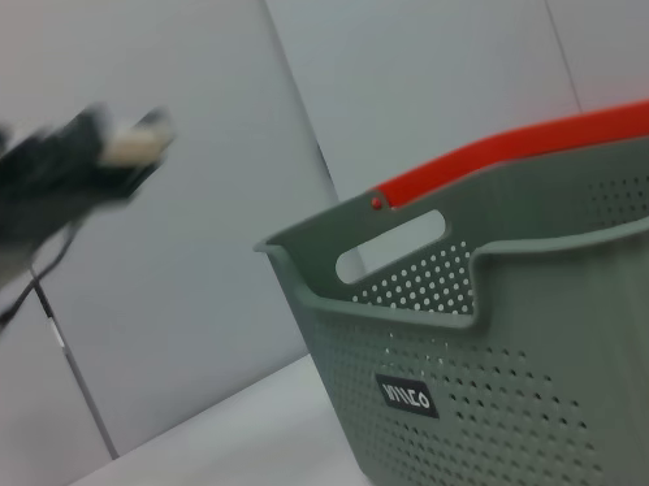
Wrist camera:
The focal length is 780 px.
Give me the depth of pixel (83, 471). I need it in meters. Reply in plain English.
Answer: Pixel (83, 471) appears at a camera distance of 0.857 m.
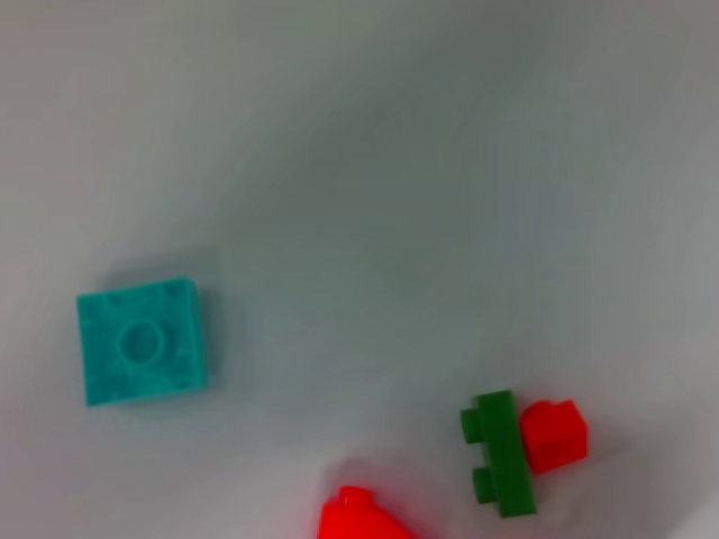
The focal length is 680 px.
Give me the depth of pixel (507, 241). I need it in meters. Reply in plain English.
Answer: Pixel (507, 241) appears at a camera distance of 0.205 m.
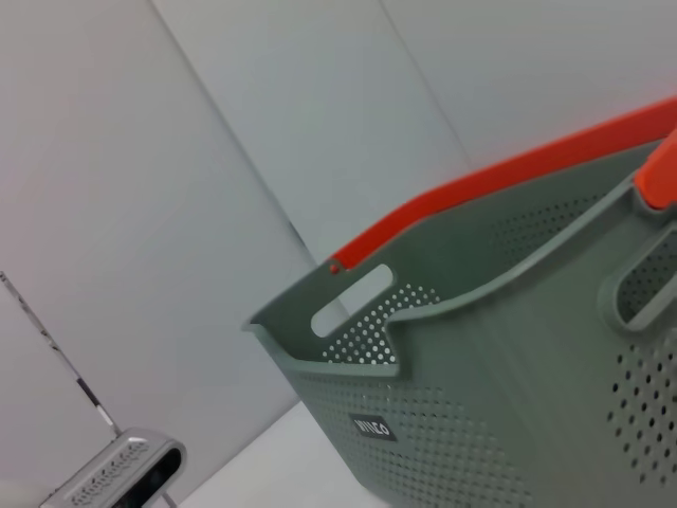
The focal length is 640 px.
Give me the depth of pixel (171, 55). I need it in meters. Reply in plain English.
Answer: Pixel (171, 55) appears at a camera distance of 0.929 m.
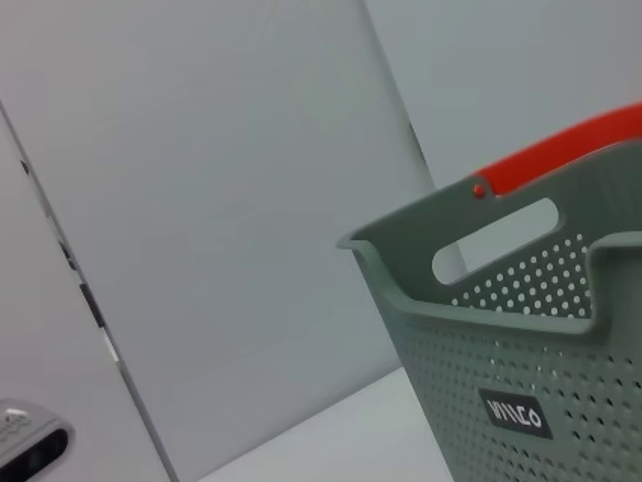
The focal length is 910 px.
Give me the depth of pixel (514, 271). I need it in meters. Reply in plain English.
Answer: Pixel (514, 271) appears at a camera distance of 0.645 m.
